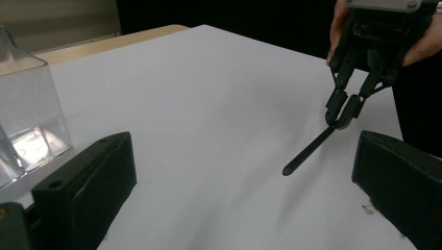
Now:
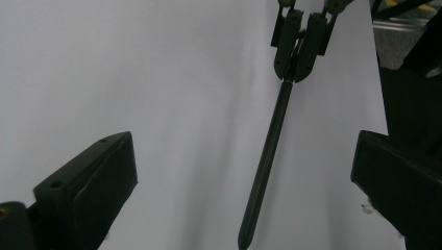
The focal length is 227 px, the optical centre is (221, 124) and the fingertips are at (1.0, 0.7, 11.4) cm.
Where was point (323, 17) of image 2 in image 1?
[358, 97]
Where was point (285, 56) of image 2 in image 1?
[332, 110]
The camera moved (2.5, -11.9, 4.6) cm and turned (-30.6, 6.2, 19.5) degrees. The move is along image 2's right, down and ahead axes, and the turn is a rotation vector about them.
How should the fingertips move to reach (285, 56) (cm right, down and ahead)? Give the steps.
In image 1: (332, 110)
Lens distortion: small
Without the rotation = (332, 110) rotated by (30.6, -6.2, -19.5) degrees = (290, -67)
Parallax in y = -67 - 56 = -123 px
Pixels from centre = -67 - 124 = -191 px
Depth = (focal length × move down - pixels from centre × move ahead) / parallax = (227 × (-11.9) - (-191) × 4.6) / (-123) = (-2701.3 - (-878.6)) / (-123) = -1822.7 / (-123) = 14.8 cm
Right of the camera = (x - centre x) × depth / focal length = (285 - 221) × 14.8 / 227 = 4.2 cm
Down from the camera = (y - centre y) × depth / focal length = (56 - 124) × 14.8 / 227 = -4.4 cm
Offset = (right, down, depth) - fingertips = (4.2, -4.4, 14.8) - (1.0, 0.7, 11.4) = (3.2, -5.1, 3.4) cm
Between the fingers? no
